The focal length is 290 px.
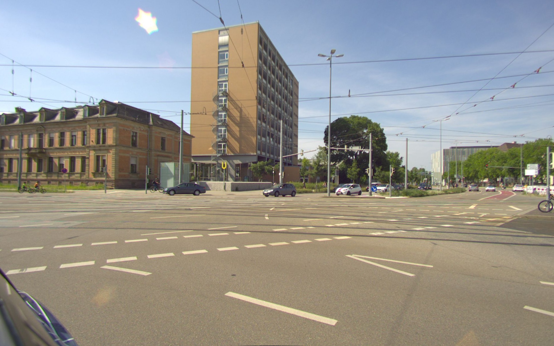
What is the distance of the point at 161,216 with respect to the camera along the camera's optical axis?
477 inches

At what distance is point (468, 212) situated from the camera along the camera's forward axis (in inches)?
608

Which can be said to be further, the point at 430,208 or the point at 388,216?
the point at 430,208

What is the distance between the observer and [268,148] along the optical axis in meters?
76.0

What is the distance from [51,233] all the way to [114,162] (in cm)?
4047

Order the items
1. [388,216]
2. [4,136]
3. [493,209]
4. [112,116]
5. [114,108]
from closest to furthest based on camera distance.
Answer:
[388,216] < [493,209] < [112,116] < [114,108] < [4,136]

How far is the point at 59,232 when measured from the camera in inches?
318

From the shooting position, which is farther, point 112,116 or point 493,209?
point 112,116

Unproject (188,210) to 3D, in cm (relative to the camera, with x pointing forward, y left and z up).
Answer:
(1472, 429, -192)

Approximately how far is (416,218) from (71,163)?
53852 millimetres

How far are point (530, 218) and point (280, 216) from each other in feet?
37.8

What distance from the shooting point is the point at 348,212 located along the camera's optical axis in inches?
575

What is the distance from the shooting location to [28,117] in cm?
5288

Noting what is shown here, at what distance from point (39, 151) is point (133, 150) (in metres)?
16.7

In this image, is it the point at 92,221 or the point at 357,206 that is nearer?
the point at 92,221

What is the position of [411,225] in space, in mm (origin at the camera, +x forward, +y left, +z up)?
(10467, -5040, -1903)

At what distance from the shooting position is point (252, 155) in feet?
221

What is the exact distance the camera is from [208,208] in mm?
16282

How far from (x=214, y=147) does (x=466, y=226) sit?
61.4m

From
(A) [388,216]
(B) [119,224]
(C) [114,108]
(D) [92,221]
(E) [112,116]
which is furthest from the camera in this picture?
(C) [114,108]

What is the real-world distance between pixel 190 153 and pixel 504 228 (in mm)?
58930

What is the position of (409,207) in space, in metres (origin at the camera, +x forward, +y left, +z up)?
(18.56, -8.78, -2.22)

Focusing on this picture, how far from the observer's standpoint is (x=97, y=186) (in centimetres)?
4372
